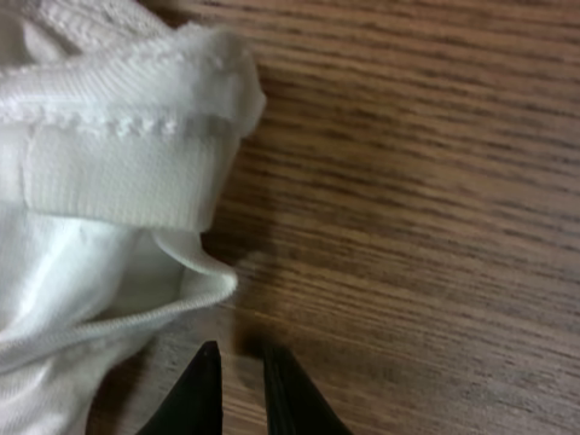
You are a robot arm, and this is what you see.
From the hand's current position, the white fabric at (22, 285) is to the left.
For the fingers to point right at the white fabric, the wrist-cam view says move up.
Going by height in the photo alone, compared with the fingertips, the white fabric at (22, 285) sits higher.
